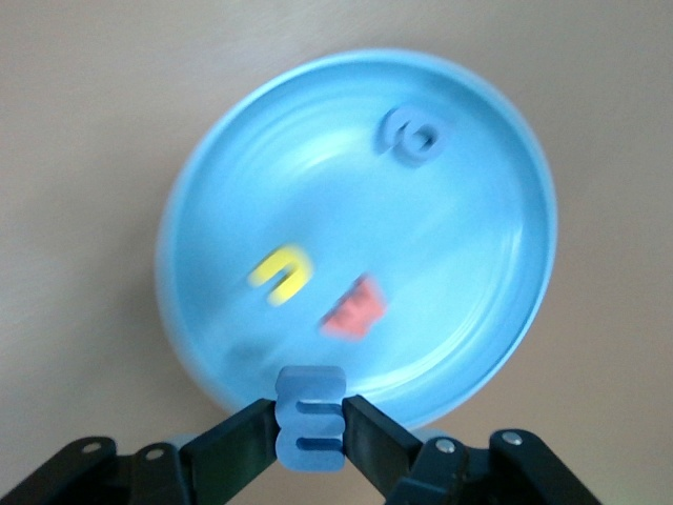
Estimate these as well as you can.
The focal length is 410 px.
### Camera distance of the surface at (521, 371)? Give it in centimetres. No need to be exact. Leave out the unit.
27

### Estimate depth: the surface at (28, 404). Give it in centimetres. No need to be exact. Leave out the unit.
21

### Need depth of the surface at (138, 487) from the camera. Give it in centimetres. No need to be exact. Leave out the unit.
9

